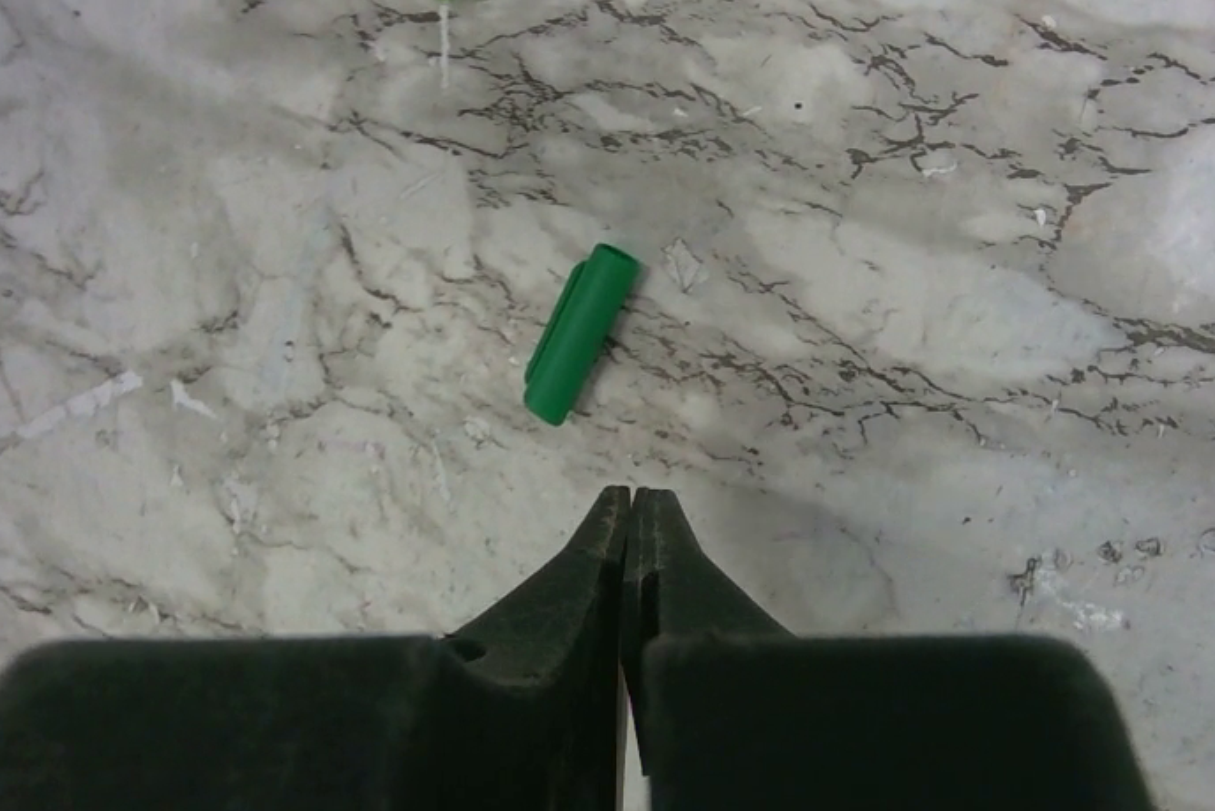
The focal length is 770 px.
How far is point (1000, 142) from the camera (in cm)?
14.7
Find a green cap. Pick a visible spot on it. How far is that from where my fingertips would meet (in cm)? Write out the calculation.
Where the fingertips would meet: at (637, 503), depth ≈ 14.9 cm
Green cap: at (597, 288), depth ≈ 16.8 cm
Forward = object depth - fingertip depth = 16.8 - 14.9 = 1.9 cm
Right of the fingertips ≈ -1.0 cm
Down from the fingertips ≈ -4.4 cm
Distance = sqrt(forward^2 + right^2 + down^2) = sqrt(1.9^2 + (-1.0)^2 + (-4.4)^2) = 4.9 cm
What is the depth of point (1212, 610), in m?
0.15
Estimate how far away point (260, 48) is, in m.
0.19
